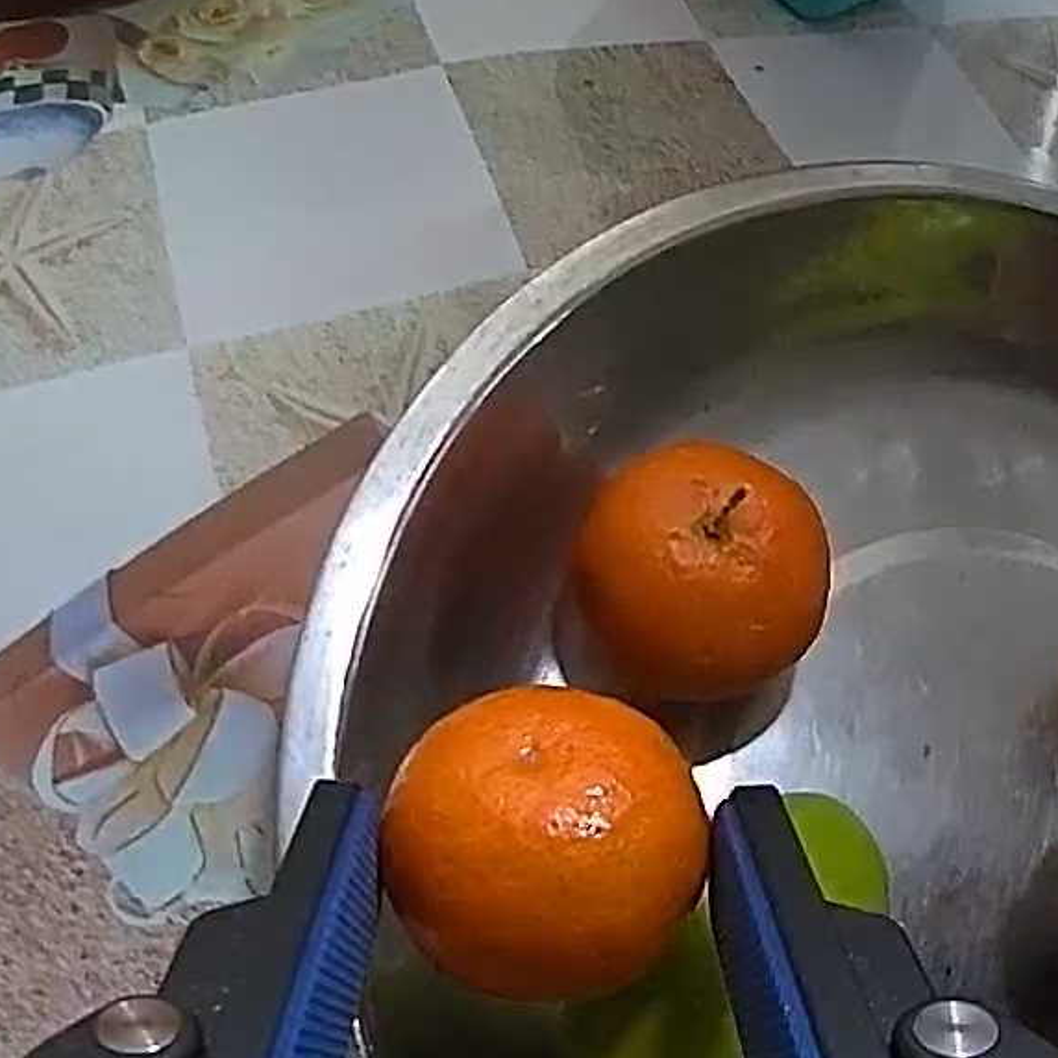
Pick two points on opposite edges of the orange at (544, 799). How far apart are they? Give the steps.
True size ≈ 3.4 cm
Edge pixels: (544, 687), (544, 999)
Size in pixels = 999 − 687 = 312 px
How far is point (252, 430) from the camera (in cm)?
19.9
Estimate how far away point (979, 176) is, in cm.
20.0
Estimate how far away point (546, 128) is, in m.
0.237
